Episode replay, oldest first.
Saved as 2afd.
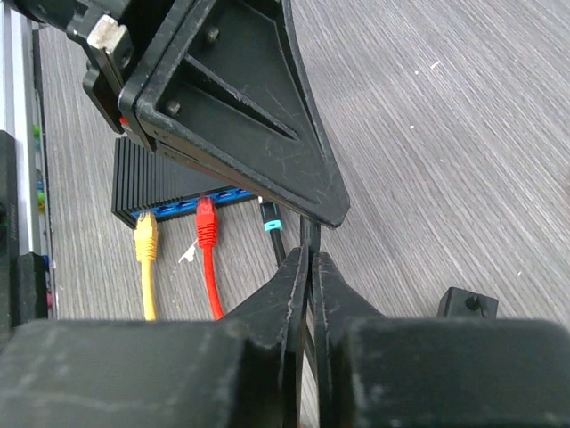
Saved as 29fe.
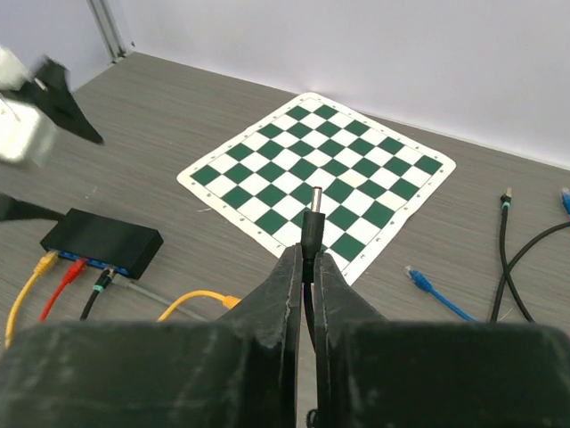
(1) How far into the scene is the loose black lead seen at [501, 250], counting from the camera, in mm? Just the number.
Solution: 502
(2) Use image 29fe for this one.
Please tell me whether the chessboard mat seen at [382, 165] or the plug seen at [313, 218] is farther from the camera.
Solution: chessboard mat
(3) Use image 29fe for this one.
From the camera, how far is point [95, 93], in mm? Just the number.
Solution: 805
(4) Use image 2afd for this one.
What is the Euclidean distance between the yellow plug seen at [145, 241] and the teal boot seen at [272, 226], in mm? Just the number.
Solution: 88
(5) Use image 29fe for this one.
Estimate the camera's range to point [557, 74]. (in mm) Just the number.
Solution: 539
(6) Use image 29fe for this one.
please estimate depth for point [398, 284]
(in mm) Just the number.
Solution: 489
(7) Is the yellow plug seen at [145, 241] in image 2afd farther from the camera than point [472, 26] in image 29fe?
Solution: no
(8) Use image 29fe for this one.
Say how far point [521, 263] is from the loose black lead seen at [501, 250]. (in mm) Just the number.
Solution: 31
